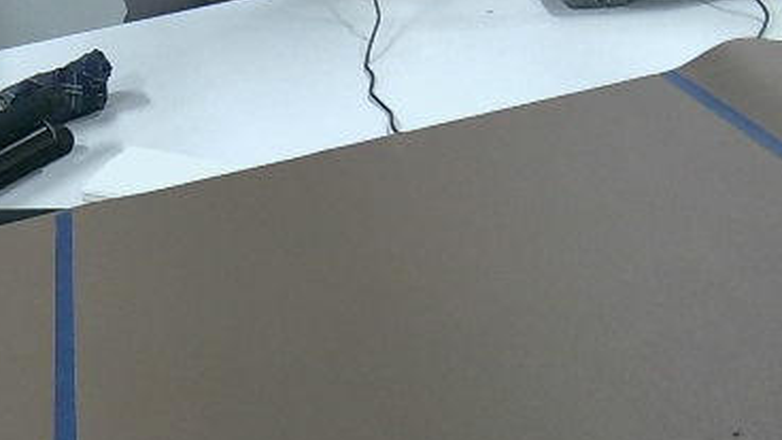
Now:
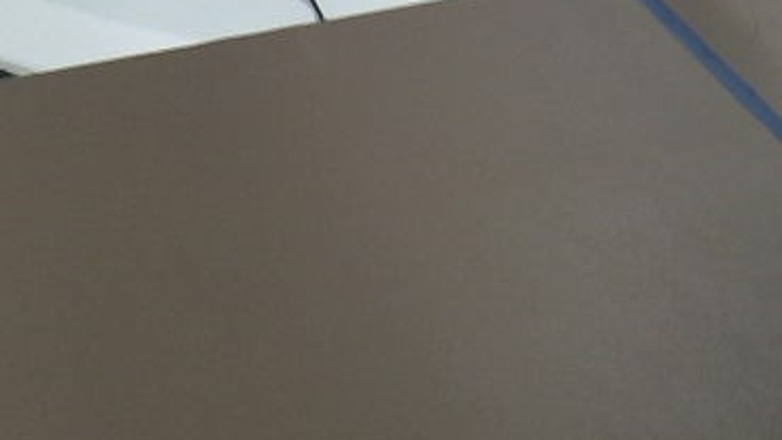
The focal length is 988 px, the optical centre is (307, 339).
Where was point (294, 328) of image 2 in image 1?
[391, 347]
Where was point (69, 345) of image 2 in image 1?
[202, 370]
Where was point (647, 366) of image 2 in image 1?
[706, 355]
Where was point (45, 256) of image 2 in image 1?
[181, 310]
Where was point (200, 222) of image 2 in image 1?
[309, 278]
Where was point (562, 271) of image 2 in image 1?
[625, 291]
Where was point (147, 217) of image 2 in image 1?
[265, 277]
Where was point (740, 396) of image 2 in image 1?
out of view
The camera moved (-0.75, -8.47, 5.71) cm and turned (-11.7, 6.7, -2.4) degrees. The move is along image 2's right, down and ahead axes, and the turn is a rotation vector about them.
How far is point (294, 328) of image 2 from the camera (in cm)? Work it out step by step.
Match in image 1: (391, 347)
Lens distortion: small
Corrected for the turn = (391, 347) rotated by (11.7, -6.7, 2.4) degrees = (279, 144)
Parallax in y = 144 - 328 = -184 px
Pixels from centre = 144 - 339 = -195 px
Depth = (focal length * move down - pixels from centre * move ahead) / parallax = (988 * (-8.47) - (-195) * 5.71) / (-184) = (-8368.36 - (-1113.45)) / (-184) = -7254.91 / (-184) = 39.4 cm
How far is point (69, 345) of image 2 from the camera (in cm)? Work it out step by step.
Match in image 1: (202, 370)
Lens distortion: small
Corrected for the turn = (202, 370) rotated by (11.7, -6.7, 2.4) degrees = (83, 158)
Parallax in y = 158 - 345 = -187 px
Pixels from centre = 158 - 339 = -181 px
Depth = (focal length * move down - pixels from centre * move ahead) / parallax = (988 * (-8.47) - (-181) * 5.71) / (-187) = (-8368.36 - (-1033.51)) / (-187) = -7334.85 / (-187) = 39.2 cm
